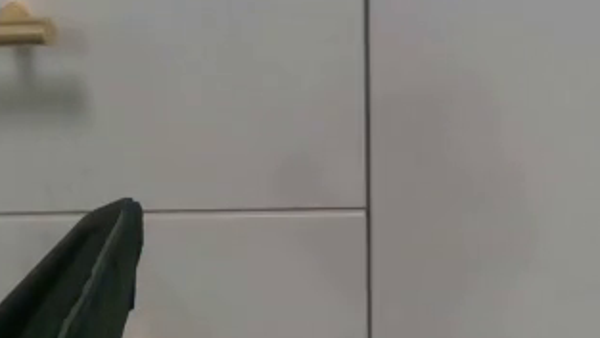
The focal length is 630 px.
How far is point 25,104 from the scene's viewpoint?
32.1 centimetres

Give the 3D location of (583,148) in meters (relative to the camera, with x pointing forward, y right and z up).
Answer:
(0.331, 0.153, 0.011)

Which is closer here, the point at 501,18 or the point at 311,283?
the point at 501,18

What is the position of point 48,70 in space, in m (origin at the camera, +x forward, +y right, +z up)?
(0.311, -0.120, 0.046)

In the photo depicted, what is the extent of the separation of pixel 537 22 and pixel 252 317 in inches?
9.72

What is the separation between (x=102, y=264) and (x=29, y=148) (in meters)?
0.26

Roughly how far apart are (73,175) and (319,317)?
0.17 metres

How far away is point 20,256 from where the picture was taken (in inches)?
14.90

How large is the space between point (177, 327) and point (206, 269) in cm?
5.7

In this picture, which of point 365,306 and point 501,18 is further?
point 365,306

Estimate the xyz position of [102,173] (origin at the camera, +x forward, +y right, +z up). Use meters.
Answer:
(0.344, -0.106, -0.003)

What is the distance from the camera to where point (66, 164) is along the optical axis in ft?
1.12

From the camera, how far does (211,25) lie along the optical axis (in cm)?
29.6

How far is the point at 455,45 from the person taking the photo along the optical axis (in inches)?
11.77

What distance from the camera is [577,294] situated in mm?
391

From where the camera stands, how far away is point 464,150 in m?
0.33

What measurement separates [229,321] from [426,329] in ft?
0.44

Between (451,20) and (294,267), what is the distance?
17.3 cm

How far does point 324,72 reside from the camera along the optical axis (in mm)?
308

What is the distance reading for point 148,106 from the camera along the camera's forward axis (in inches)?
12.61
